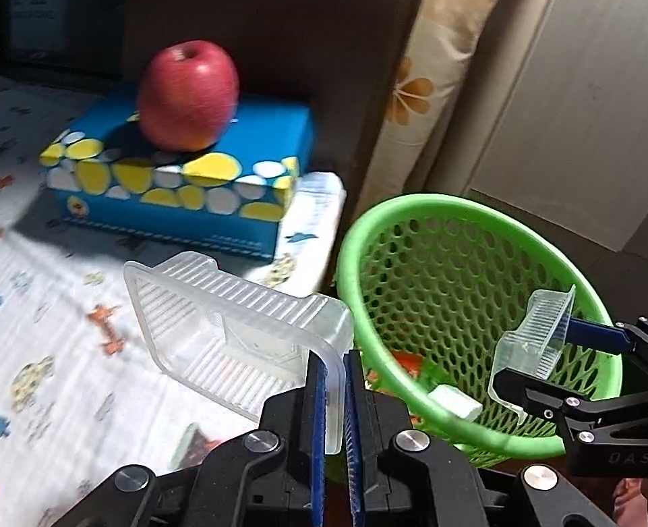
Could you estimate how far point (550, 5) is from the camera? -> It's roughly 44.8 centimeters from the lens.
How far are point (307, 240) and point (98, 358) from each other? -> They're about 20.7 centimeters apart.
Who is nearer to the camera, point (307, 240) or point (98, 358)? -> point (98, 358)
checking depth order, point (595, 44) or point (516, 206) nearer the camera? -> Point (595, 44) is nearer the lens.
